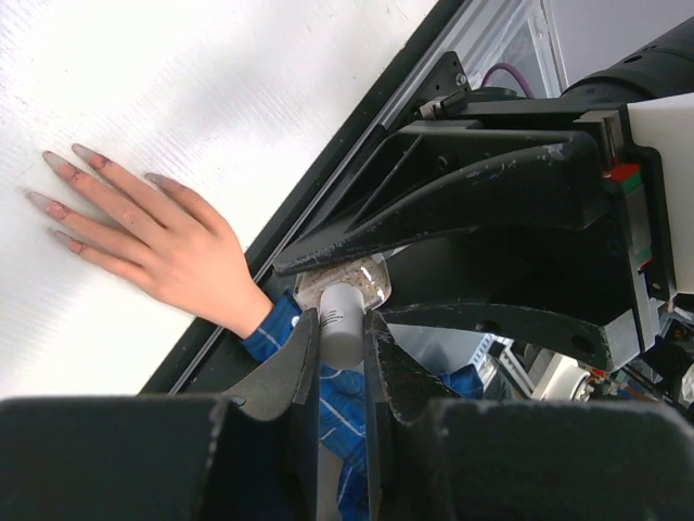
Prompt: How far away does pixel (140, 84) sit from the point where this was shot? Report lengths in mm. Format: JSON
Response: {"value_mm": 310}

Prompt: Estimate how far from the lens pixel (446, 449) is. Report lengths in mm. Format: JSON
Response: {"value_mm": 34}

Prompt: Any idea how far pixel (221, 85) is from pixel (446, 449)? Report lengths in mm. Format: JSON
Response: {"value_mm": 373}

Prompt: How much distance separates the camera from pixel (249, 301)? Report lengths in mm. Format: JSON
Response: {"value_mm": 379}

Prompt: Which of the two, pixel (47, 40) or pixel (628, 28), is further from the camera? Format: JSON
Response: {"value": "pixel (628, 28)"}

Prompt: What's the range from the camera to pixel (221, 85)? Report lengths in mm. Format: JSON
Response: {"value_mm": 349}

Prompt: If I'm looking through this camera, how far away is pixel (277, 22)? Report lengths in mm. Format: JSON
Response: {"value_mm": 363}

